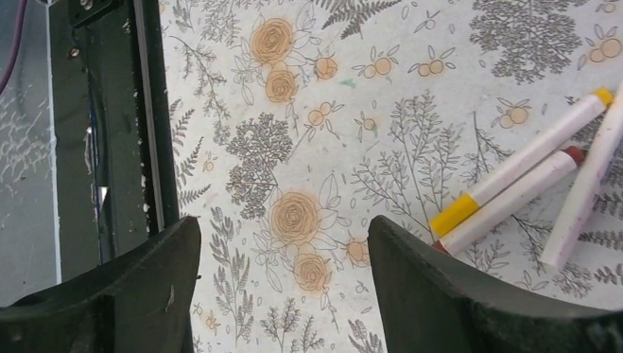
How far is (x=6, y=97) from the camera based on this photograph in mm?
475

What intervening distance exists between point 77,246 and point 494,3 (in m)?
0.414

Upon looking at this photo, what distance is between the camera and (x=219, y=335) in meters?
0.321

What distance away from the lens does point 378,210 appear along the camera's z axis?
0.286 meters

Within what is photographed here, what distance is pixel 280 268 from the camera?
0.308 meters

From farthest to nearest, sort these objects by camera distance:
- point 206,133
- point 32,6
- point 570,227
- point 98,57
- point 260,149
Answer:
point 32,6, point 98,57, point 206,133, point 260,149, point 570,227

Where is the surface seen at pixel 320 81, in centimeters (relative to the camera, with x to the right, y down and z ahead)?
(0.7, -7.2, 31.5)

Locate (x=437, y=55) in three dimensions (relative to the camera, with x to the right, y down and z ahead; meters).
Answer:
(0.085, -0.082, 0.283)

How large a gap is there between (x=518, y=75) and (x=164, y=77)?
0.295 m

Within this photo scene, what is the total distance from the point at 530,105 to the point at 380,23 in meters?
0.117

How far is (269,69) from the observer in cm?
33.4

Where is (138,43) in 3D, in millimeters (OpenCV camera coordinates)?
(-176, -135, 402)

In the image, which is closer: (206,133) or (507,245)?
(507,245)

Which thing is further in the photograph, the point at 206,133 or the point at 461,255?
the point at 206,133

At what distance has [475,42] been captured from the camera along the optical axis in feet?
0.902

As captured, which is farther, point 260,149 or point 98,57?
point 98,57

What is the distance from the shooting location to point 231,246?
1.074 ft

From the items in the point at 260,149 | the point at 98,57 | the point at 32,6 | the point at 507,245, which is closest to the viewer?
the point at 507,245

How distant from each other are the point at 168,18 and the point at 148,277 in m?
0.357

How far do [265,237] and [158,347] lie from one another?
0.712 feet

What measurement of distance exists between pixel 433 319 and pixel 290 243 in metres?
0.227

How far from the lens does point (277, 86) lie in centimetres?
32.9

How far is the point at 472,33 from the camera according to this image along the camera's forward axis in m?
0.276
